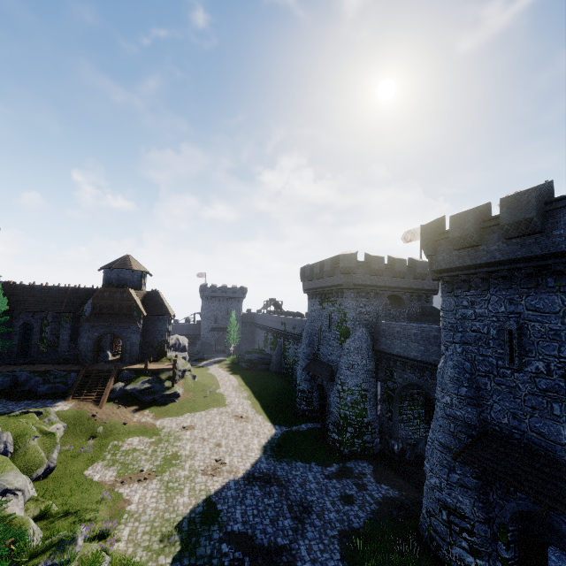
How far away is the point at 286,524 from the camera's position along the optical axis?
15.4 m

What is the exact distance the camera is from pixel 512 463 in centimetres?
1166

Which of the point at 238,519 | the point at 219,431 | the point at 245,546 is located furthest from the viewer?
the point at 219,431

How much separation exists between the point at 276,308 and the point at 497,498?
195 ft

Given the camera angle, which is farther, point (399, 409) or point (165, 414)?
point (165, 414)

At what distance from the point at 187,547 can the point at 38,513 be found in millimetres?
8070

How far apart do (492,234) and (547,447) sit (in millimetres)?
8950

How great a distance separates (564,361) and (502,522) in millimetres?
7725

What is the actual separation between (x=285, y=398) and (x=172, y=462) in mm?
18449

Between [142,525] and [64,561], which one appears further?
[142,525]

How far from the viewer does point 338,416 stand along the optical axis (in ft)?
81.1

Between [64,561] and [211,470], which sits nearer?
[64,561]

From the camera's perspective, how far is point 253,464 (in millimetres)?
20781

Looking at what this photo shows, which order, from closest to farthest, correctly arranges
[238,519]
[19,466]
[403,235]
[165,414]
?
[238,519] < [19,466] < [165,414] < [403,235]

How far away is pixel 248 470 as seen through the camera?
65.8 ft

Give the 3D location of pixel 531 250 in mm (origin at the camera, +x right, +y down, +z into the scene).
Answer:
(10204, -1328, 11641)

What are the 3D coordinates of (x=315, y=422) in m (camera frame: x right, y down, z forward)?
(3.35, 14.47, 29.41)

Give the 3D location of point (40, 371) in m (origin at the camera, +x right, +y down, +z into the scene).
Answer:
(-24.82, 9.09, 28.94)

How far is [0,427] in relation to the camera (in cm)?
1786

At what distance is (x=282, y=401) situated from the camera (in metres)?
35.5

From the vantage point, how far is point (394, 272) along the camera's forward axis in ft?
87.4

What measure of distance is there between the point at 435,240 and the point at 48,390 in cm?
3562

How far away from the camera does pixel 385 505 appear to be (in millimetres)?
17438
